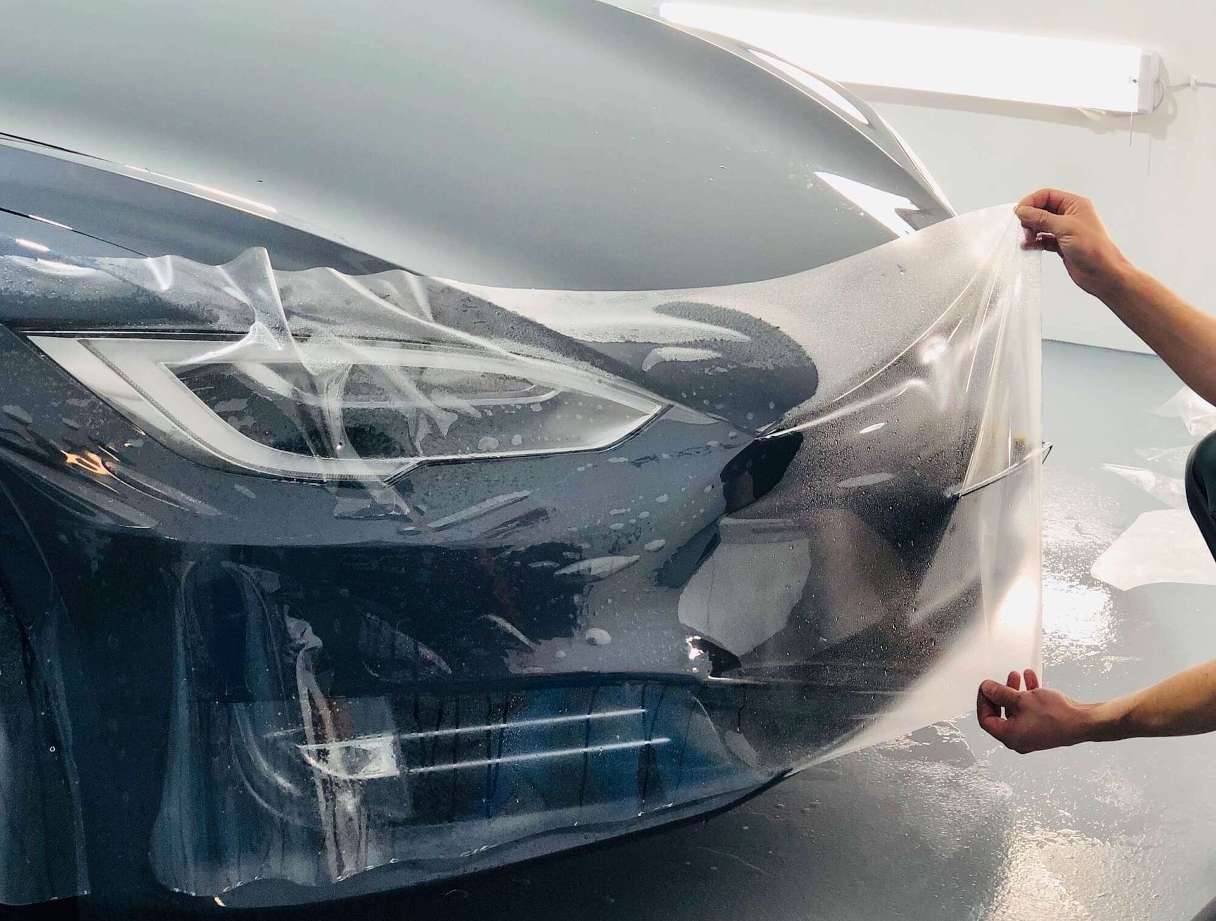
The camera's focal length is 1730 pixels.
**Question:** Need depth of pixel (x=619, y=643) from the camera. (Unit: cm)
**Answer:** 174 cm

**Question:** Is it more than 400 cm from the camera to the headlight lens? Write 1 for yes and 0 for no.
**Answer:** 0

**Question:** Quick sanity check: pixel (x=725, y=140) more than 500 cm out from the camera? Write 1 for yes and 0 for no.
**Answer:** 0

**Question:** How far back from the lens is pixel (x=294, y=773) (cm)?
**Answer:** 174 cm

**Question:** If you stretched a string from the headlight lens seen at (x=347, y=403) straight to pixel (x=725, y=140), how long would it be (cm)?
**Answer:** 72 cm

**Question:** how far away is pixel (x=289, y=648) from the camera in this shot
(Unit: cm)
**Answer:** 169 cm

